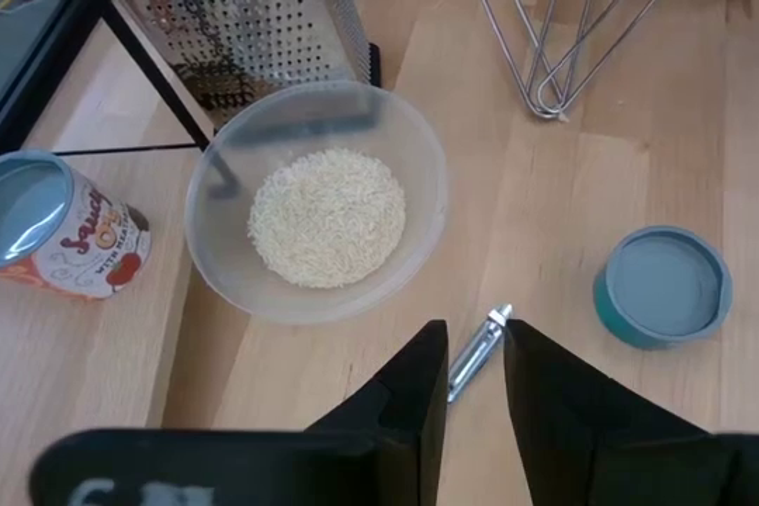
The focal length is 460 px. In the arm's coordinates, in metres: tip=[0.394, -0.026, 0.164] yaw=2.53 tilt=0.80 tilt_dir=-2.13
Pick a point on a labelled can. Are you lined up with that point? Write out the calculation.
Labelled can: at (48, 231)
Where the gripper would land if lowered straight down: (467, 416)
Error right in the picture ≈ -0.194 m
Error up in the picture ≈ 0.073 m
Picture right, in the arm's axes = (cos(yaw), sin(yaw)) = (cos(2.53), sin(2.53)) = (-0.819, 0.574)
Picture up, in the arm's axes = (-sin(yaw), cos(yaw)) = (-0.574, -0.819)
Move = error right × picture right + error up × picture up = -0.194 × (-0.819, 0.574) + 0.073 × (-0.574, -0.819) = (0.117, -0.171) m
Target = tip + move = (0.394, -0.026) + (0.117, -0.171) = (0.511, -0.197) m
Distance to move = √(0.117² + (-0.171)²) = 0.207 m
Lined up (within 0.02 m)? 0.207 ≥ 0.02, so no
